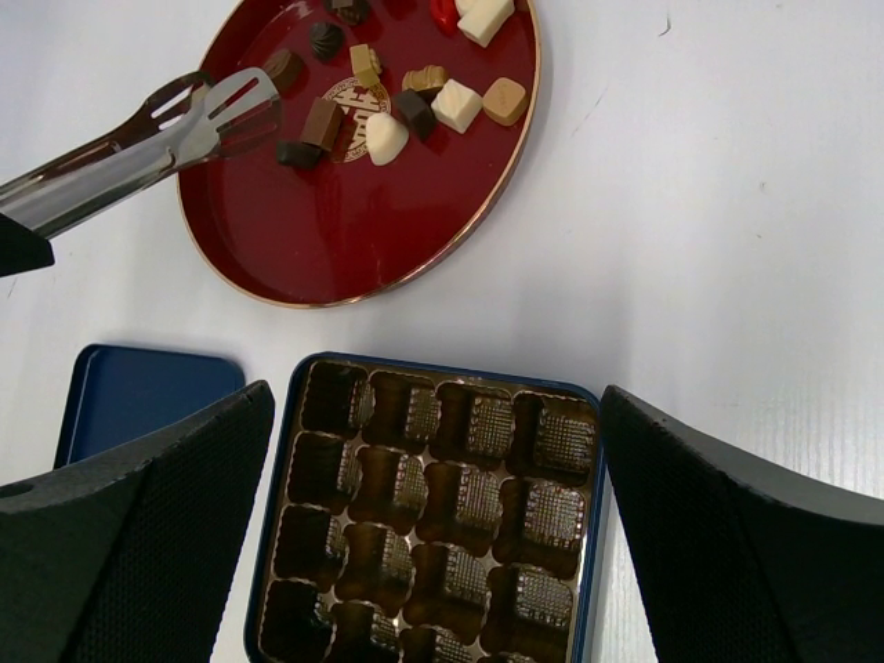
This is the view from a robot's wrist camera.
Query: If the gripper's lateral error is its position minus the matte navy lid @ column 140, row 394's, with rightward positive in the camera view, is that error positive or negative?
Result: positive
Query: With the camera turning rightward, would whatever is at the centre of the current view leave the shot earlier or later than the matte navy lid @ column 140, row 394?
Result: later
